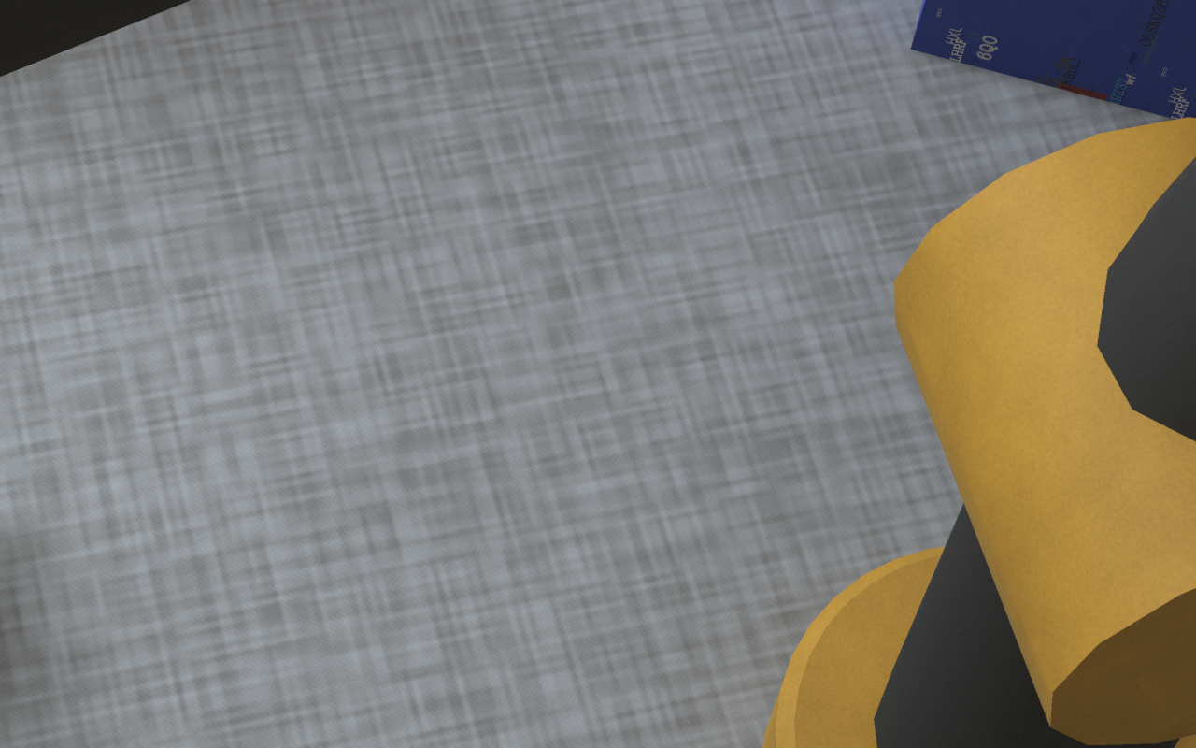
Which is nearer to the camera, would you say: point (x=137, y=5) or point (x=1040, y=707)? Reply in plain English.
Between point (x=137, y=5) and point (x=1040, y=707), the one closer to the camera is point (x=137, y=5).

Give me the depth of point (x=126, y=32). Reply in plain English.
In this image, the depth of point (x=126, y=32) is roughly 83.7cm.

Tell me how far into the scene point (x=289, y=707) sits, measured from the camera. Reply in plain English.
Point (x=289, y=707) appears at a camera distance of 73.8cm.

